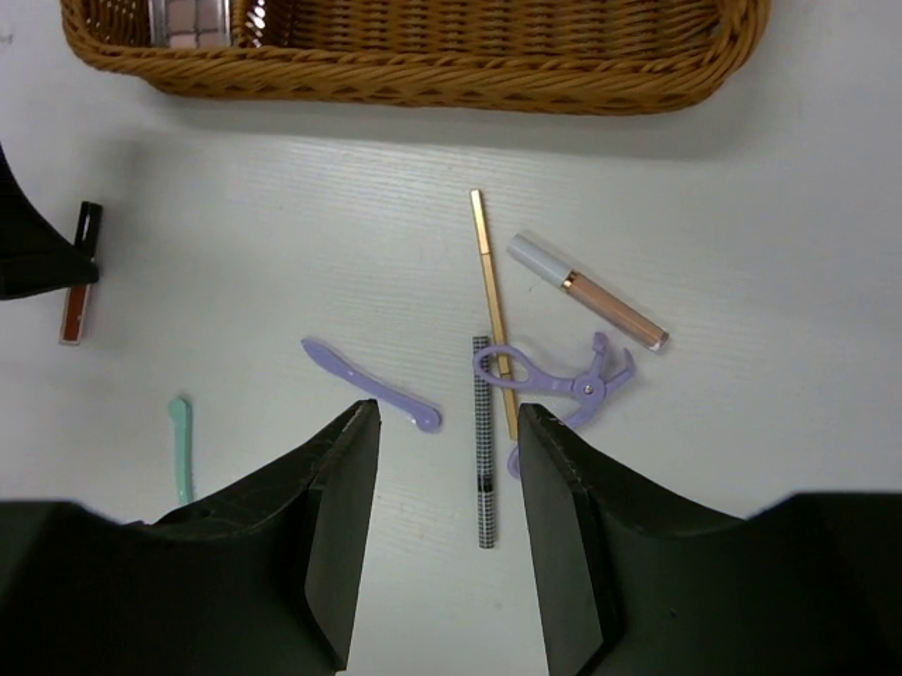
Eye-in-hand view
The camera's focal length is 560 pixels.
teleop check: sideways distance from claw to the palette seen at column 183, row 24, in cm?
17.0 cm to the left.
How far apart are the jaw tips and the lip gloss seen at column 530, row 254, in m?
0.194 m.
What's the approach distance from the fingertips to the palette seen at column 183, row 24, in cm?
29.8 cm.
